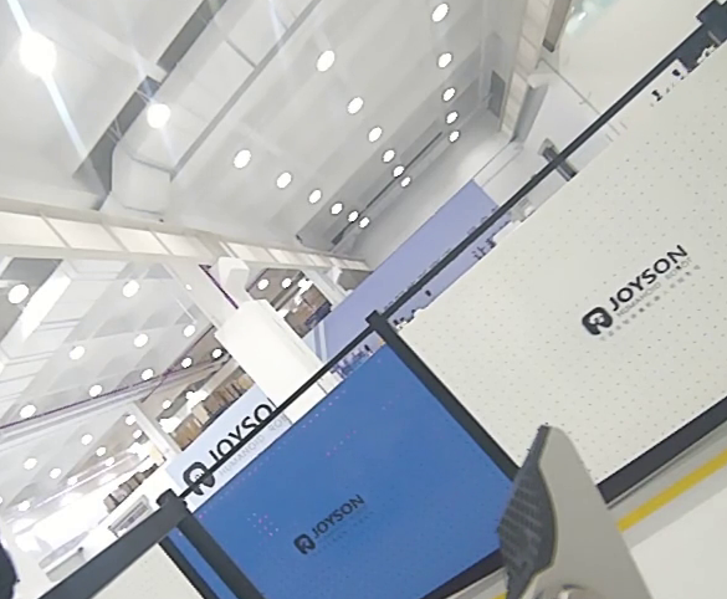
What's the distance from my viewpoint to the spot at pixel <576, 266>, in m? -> 2.417 metres
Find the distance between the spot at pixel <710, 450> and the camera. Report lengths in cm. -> 236.4 centimetres
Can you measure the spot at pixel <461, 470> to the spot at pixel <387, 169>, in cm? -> 1302.3 centimetres
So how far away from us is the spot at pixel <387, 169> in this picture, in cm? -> 1498.7 centimetres
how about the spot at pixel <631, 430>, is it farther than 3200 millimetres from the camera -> no
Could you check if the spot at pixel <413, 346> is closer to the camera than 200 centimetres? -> no
